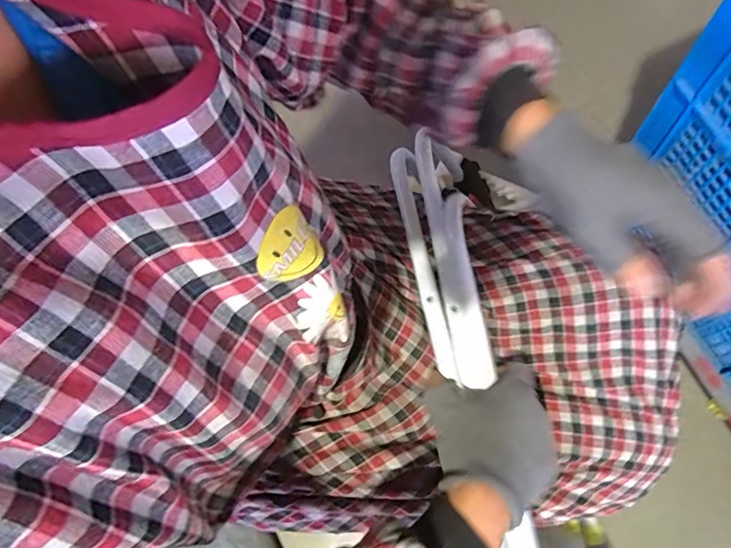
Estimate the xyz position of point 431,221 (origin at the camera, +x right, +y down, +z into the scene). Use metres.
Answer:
(0.065, -0.047, 0.443)

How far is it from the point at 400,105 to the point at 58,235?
10.50 inches

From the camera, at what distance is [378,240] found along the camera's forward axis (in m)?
0.453

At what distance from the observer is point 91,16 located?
16.9 cm

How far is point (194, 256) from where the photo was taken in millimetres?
205

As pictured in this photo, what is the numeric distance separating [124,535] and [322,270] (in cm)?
13.9

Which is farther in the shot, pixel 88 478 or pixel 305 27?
pixel 305 27

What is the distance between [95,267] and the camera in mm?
181

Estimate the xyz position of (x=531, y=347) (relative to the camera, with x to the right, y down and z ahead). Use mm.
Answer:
(156, 70, 415)

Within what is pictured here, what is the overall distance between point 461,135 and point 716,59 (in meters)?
0.384

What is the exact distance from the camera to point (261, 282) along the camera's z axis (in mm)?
230

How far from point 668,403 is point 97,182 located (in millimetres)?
460

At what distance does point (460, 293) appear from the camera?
0.403 metres

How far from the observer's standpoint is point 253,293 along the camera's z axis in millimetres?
234

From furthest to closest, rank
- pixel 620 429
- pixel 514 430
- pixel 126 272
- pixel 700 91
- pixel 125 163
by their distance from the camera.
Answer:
pixel 700 91, pixel 620 429, pixel 514 430, pixel 126 272, pixel 125 163

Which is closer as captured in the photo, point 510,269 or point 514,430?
point 514,430

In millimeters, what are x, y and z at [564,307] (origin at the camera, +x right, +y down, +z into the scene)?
(177, 30, 393)

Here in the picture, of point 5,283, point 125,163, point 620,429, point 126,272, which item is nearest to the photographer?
point 5,283

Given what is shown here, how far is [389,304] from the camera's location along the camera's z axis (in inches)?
16.25

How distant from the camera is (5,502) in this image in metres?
0.150

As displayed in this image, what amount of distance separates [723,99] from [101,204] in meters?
0.620

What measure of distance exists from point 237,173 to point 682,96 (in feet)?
1.957

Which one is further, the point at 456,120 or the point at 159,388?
the point at 456,120
